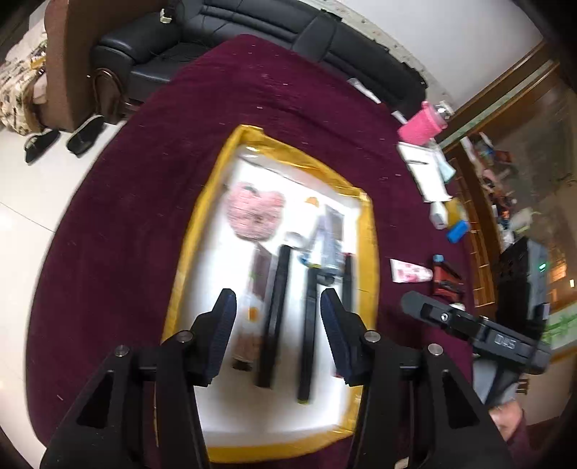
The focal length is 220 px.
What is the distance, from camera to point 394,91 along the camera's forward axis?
1096 mm

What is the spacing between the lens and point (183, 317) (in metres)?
0.157

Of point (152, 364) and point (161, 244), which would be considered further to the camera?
point (161, 244)

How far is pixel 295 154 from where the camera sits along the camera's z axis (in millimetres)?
226

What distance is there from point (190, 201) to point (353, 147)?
1.023 feet

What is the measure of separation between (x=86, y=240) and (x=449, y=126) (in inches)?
78.79

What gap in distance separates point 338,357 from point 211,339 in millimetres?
51

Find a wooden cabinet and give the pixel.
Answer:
(470,207)

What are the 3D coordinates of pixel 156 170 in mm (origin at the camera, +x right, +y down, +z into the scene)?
(-119, -66, 187)

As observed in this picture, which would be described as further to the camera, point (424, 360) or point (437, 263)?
point (437, 263)

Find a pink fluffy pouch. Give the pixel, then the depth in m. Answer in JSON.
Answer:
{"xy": [252, 213], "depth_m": 0.188}

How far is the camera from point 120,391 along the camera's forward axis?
0.143 ft

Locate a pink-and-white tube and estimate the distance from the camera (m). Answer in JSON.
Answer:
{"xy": [411, 271], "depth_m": 0.314}

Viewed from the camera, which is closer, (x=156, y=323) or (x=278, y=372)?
(x=156, y=323)

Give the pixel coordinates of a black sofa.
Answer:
[252,25]

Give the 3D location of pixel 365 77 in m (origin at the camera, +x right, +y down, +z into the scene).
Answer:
(0.548, -1.004, 1.052)

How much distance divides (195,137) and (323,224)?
17.7cm

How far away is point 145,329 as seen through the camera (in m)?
0.141

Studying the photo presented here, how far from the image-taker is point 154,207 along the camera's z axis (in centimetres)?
17.6

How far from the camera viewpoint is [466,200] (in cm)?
93.8

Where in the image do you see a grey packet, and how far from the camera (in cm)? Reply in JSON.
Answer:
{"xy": [330, 235], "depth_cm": 24.6}

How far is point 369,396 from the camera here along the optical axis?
4.8 centimetres

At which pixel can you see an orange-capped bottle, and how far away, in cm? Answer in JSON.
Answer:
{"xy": [312, 202], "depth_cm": 24.3}
